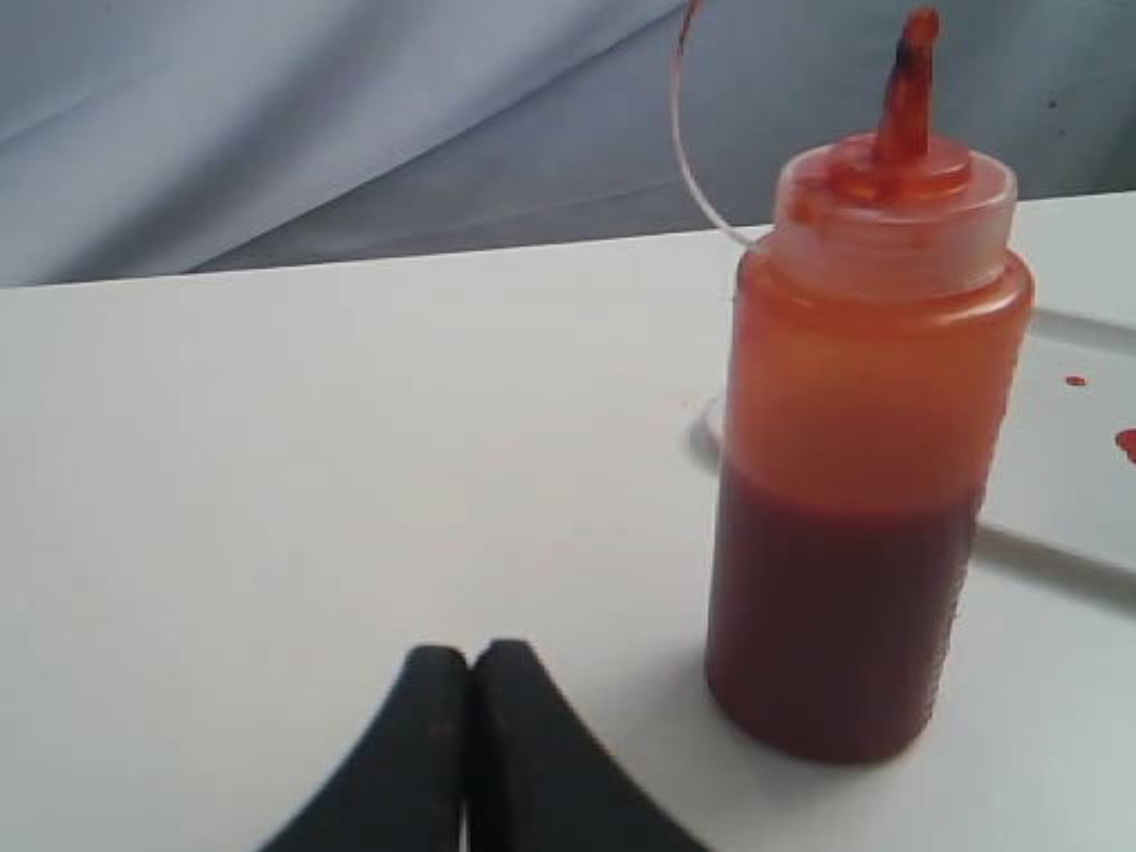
Query: Tell me the distance between the camera and the tray.
1. 0.470 meters 2. 2.855 meters 3. 0.858 meters 4. 1.565 meters
Result: 1
Query: How far is the bottle at [866, 411] to the tray at [1092, 467]?
1. 0.253 meters 2. 0.489 meters
Result: 1
Query: From the camera, how far is the bottle?
1. 0.278 meters 2. 0.398 meters 3. 0.569 meters
Result: 1
Query: In the real world, how long is the bottle?
1. 0.933 meters 2. 0.088 meters 3. 0.425 meters 4. 0.194 meters
Result: 4
